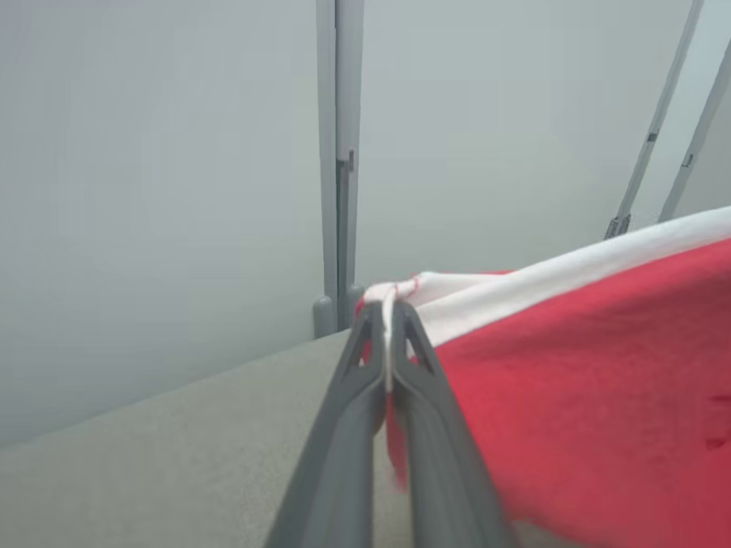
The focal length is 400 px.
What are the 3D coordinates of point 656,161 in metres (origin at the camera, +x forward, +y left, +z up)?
(1.105, -0.863, 0.336)

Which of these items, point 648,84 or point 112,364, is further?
point 648,84

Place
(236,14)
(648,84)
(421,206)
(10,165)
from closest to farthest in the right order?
(10,165) → (236,14) → (421,206) → (648,84)

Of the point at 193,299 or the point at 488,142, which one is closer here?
the point at 193,299

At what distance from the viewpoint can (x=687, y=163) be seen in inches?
40.32

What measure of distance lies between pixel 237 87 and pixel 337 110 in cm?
16.0

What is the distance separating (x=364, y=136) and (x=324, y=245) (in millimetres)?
197

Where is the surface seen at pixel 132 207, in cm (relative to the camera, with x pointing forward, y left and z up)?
(52.5, 29.6, 8.4)

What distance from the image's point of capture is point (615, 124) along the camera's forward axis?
1005 mm

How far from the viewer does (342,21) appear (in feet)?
1.868

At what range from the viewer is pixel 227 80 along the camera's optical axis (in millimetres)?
522

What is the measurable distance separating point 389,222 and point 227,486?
1.847ft

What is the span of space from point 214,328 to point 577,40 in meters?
0.914

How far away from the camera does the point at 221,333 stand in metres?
0.671

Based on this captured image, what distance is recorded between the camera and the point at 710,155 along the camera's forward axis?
0.971 meters

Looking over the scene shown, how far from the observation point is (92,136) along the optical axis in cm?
47.3

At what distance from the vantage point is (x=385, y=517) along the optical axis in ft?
0.857

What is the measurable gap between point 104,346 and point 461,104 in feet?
2.309

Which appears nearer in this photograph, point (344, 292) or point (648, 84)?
point (344, 292)

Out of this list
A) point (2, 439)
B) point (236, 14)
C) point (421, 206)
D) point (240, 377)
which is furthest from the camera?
point (421, 206)

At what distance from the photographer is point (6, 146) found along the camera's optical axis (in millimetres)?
435

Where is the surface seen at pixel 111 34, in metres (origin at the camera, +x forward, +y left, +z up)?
(0.443, 0.274, 0.259)

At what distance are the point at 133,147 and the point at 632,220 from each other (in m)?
1.352
